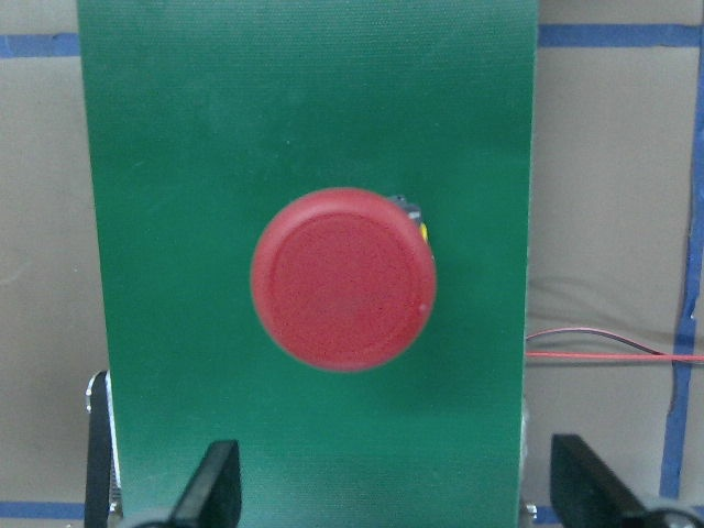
**Is the red button more than 3 cm in width? True or false?**
True.

**How far away from the viewer does the red button sit, in centimetres? Roughly is fine. Number only.**
13

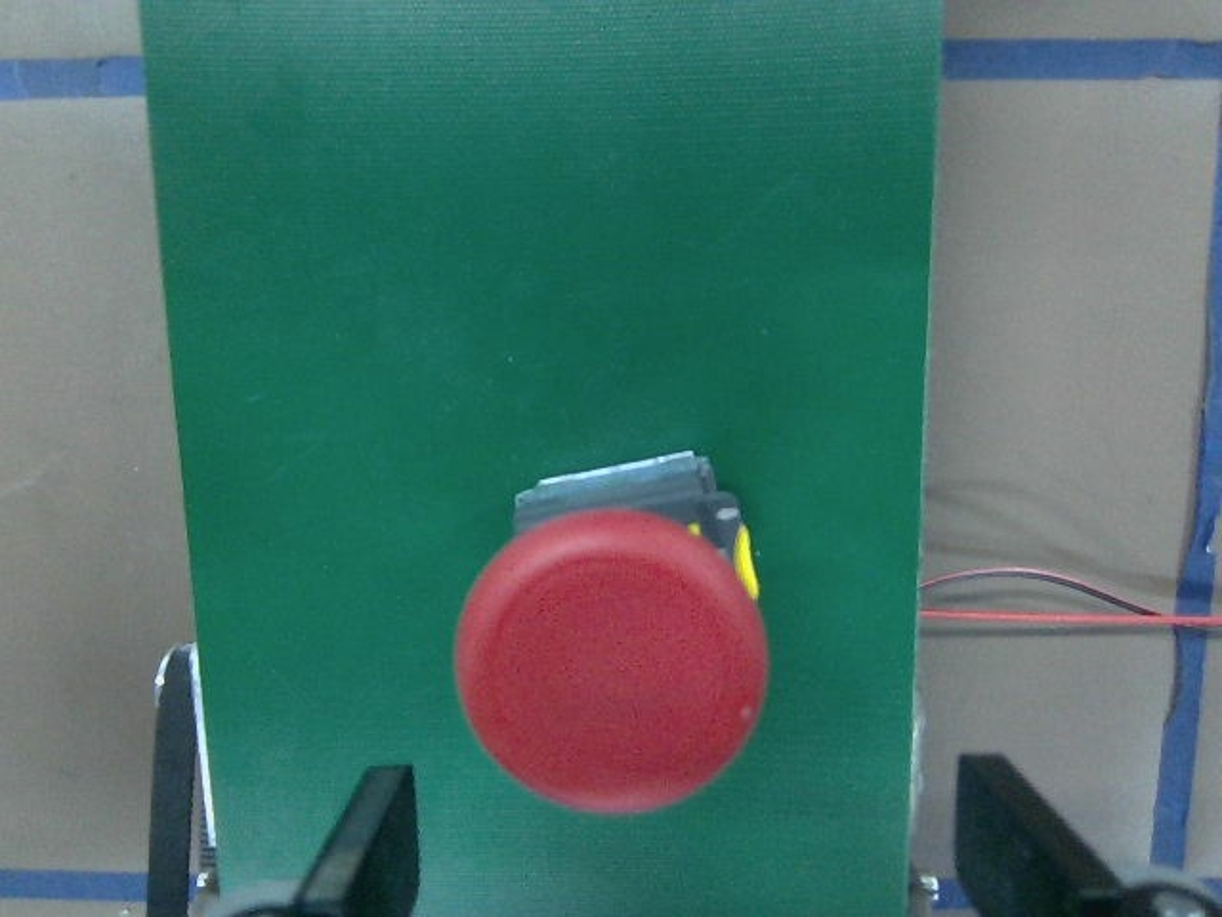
**How far away from the viewer does the red button sit, in centimetres? Roughly is fine. Number only.**
14

